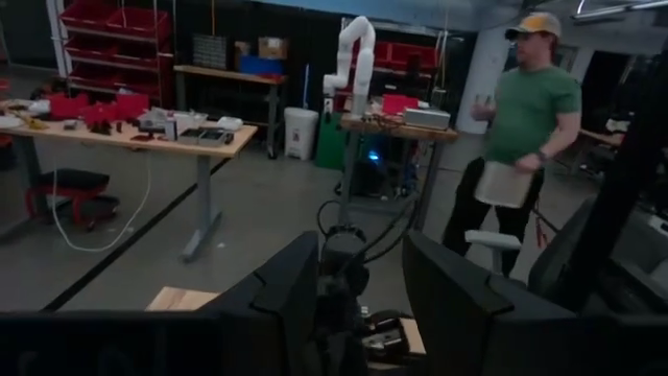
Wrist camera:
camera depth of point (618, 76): 5.20 m
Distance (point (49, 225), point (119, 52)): 3.15 m
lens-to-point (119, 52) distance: 4.66 m
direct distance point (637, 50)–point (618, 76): 0.39 m
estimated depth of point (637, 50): 5.02 m
